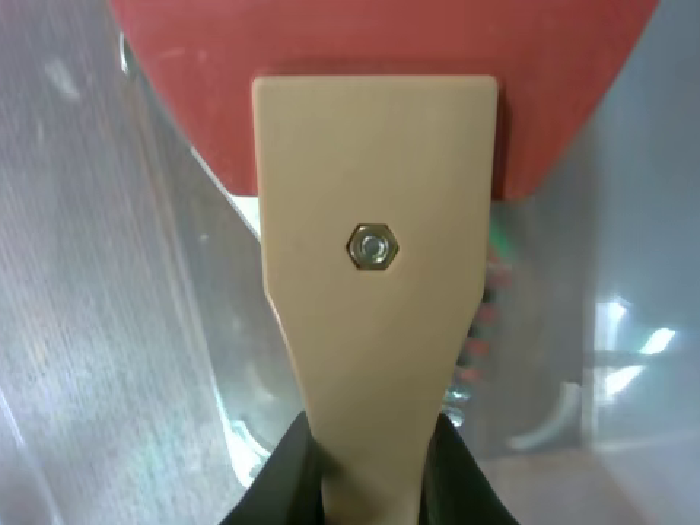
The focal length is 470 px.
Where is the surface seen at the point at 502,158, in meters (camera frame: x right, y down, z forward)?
(0.022, -0.015, 0.068)

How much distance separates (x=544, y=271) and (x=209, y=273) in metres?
0.133

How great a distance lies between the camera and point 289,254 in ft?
0.231

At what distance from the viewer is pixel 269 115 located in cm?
6.5

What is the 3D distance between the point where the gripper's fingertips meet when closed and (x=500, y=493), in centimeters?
15.6

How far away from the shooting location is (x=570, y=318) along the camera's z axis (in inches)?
7.49

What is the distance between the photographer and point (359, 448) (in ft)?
0.267

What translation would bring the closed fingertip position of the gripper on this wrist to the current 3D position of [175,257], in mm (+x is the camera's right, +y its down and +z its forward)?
(-71, -37, 92)

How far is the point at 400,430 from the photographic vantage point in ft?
0.261

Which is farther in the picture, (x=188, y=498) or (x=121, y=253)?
(x=188, y=498)

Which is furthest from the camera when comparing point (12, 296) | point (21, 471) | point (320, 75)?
point (21, 471)

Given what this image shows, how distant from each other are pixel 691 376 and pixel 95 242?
25.2 cm

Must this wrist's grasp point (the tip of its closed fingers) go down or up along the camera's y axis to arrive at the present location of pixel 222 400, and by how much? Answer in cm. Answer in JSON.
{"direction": "down", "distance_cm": 2.4}

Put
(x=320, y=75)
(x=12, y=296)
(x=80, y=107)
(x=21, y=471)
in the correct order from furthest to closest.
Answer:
1. (x=21, y=471)
2. (x=12, y=296)
3. (x=80, y=107)
4. (x=320, y=75)

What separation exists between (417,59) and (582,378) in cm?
17.9

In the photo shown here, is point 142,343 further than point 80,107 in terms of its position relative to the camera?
Yes

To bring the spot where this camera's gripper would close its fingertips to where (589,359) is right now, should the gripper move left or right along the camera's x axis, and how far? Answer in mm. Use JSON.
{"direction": "right", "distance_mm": 98}

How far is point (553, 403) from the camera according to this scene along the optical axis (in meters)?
0.201

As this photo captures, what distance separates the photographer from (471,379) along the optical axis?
199 mm

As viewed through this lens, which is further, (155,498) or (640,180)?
(155,498)

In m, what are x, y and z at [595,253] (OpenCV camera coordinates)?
(0.097, -0.004, 0.182)

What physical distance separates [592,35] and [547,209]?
0.124 metres

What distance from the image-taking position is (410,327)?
7.3 cm

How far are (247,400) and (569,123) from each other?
0.176m

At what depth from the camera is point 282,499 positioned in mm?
62

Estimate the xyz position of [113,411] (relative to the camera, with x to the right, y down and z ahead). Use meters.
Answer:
(-0.102, 0.065, 0.207)
